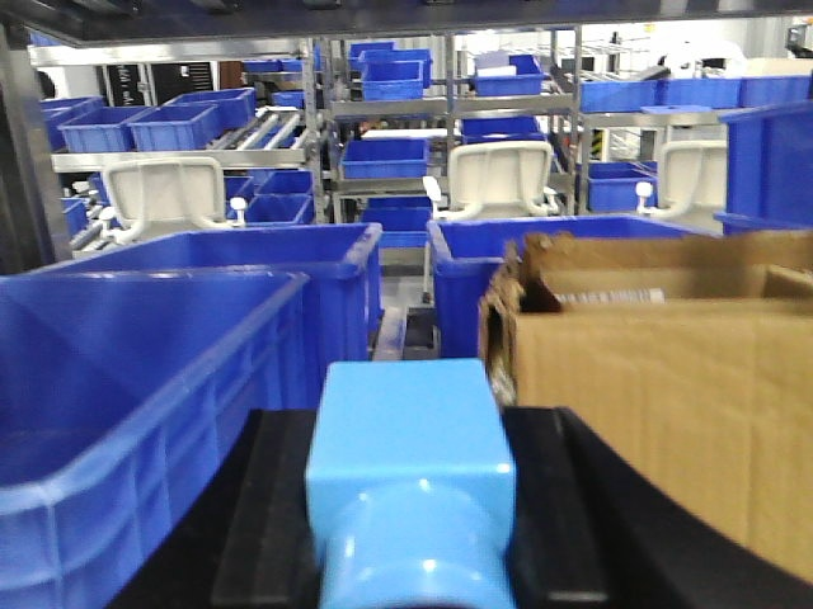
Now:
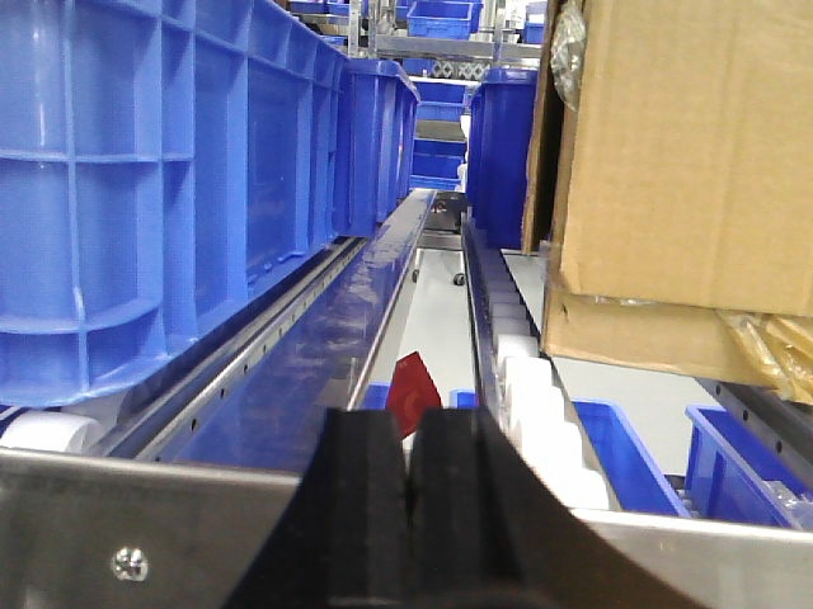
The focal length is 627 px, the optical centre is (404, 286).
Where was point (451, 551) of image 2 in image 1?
on the gripper
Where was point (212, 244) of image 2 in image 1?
hidden
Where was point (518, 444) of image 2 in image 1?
out of view
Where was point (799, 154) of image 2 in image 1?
[718, 493]
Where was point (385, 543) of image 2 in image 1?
on the gripper
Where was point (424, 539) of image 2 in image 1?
on the gripper
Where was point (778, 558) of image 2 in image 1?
out of view
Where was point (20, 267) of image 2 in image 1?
out of view
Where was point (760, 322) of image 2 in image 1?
out of view
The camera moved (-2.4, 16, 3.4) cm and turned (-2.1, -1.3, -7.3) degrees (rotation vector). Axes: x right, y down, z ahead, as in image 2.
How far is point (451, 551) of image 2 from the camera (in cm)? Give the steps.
In image 1: it moves with the camera, so can't triangulate
Depth by eye: about 7.3 cm
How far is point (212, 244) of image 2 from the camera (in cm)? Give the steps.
In image 1: hidden, so can't triangulate
Depth by eye: about 31.8 cm
